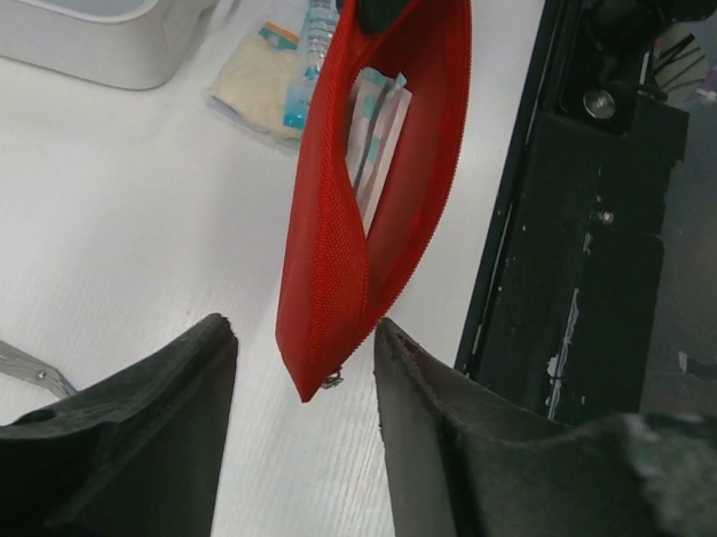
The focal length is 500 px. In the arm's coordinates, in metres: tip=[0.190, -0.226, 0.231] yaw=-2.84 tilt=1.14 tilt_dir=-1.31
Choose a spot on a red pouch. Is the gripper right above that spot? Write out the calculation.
Red pouch: at (346, 273)
Going straight down, the gripper lands at: (301, 325)
Error right in the image ≈ 0.013 m
Error up in the image ≈ 0.016 m
Image right, in the arm's axes = (cos(yaw), sin(yaw)) = (cos(-2.84), sin(-2.84)) = (-0.955, -0.297)
Image up, in the arm's axes = (-sin(yaw), cos(yaw)) = (0.297, -0.955)
Move = error right × image right + error up × image up = 0.013 × (-0.955, -0.297) + 0.016 × (0.297, -0.955) = (-0.008, -0.019) m
Goal = tip + move = (0.190, -0.226) + (-0.008, -0.019) = (0.182, -0.245) m
Distance to move = √((-0.008)² + (-0.019)²) = 0.021 m
Lined up (within 0.02 m)? 0.021 ≥ 0.02, so no
